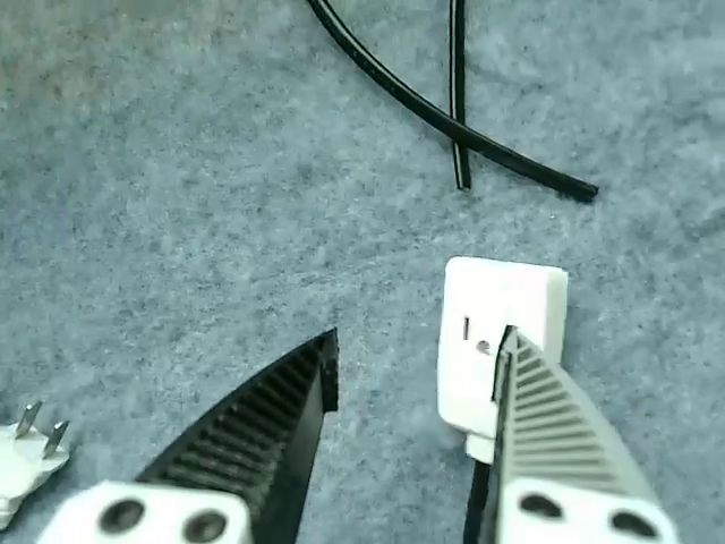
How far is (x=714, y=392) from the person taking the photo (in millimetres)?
149

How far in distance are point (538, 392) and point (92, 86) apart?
182 millimetres

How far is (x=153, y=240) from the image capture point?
0.181 m

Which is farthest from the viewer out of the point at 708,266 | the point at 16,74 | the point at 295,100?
the point at 16,74

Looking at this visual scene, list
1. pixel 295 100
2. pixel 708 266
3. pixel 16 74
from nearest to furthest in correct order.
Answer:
pixel 708 266, pixel 295 100, pixel 16 74

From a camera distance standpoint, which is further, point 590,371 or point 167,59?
point 167,59

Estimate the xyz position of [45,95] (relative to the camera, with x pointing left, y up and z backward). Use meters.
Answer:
(0.117, 0.066, -0.190)

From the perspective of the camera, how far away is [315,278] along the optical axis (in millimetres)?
171

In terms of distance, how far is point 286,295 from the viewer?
17.2 centimetres

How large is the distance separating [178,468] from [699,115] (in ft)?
0.540

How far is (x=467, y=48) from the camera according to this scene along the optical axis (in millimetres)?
162

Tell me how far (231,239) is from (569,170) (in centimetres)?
11.1

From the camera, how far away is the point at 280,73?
0.173 m

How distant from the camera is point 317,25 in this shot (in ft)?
0.562

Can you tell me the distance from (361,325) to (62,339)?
0.366 feet

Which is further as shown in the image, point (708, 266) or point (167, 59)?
point (167, 59)

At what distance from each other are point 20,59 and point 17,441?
0.142 meters

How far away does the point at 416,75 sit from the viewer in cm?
16.5

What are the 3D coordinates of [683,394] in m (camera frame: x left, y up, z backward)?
(-0.095, -0.036, -0.151)

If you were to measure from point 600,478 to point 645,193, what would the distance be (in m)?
0.103

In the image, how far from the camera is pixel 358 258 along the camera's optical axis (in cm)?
16.8

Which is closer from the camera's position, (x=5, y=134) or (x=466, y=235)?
(x=466, y=235)

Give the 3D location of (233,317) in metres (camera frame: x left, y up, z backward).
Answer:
(0.044, -0.016, -0.176)
